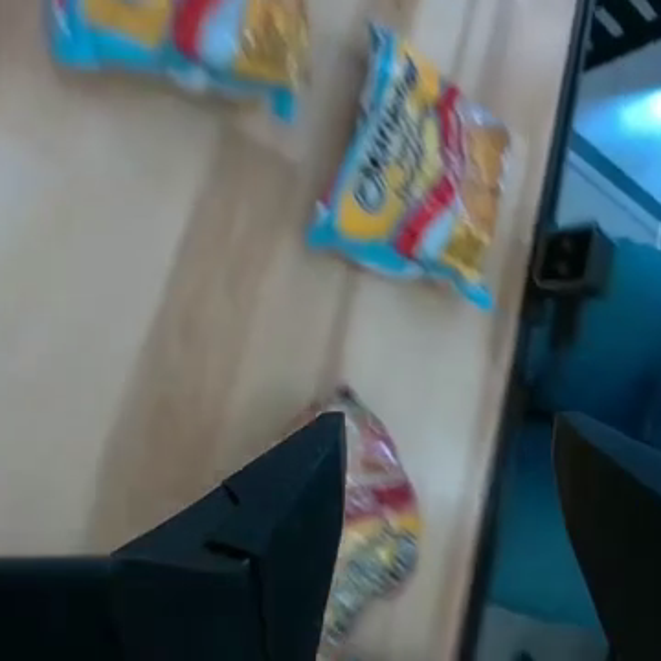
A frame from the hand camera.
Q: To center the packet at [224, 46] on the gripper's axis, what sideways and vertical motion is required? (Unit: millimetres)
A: Left: 84 millimetres, then up: 86 millimetres.
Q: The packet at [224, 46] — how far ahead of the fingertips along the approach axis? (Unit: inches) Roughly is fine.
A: 7 inches.
